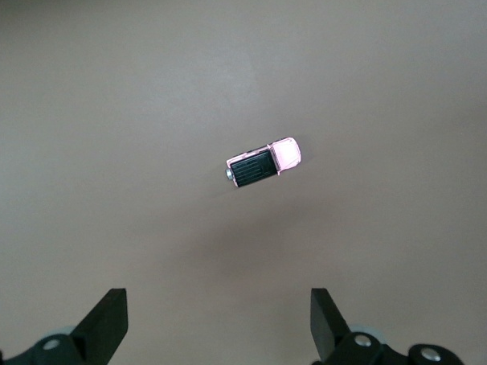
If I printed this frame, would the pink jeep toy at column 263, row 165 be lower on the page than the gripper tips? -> No.
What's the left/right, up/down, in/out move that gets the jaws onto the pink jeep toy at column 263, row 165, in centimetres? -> Right by 5.0 cm; up by 4.7 cm; forward by 37.1 cm.
